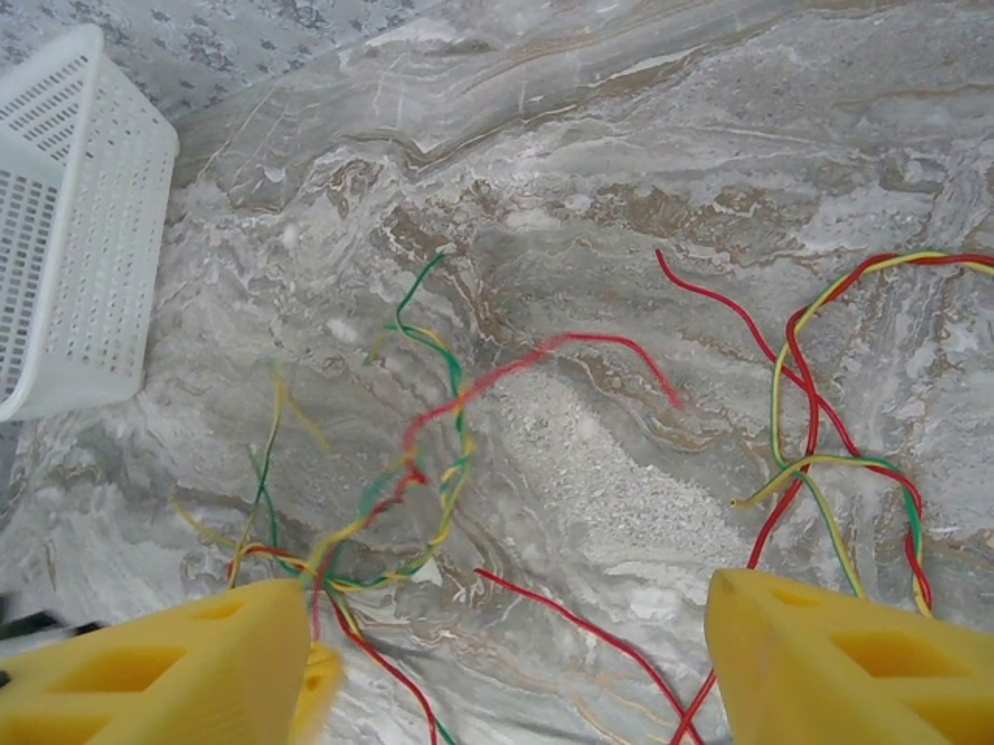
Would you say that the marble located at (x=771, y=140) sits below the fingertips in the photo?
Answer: no
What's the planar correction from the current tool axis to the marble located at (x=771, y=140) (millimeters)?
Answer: 142 right, then 48 up
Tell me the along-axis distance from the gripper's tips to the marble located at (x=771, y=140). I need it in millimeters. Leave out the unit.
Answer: 266
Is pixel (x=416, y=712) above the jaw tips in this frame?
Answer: no
